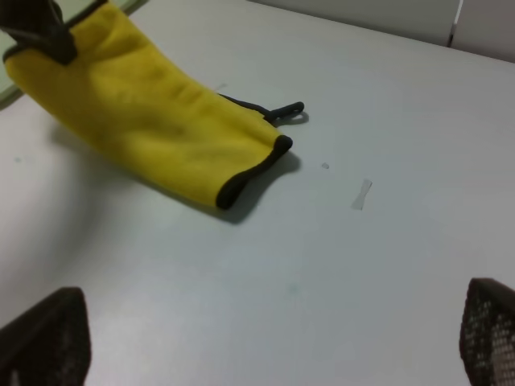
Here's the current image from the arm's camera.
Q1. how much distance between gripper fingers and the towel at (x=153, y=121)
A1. 405 millimetres.

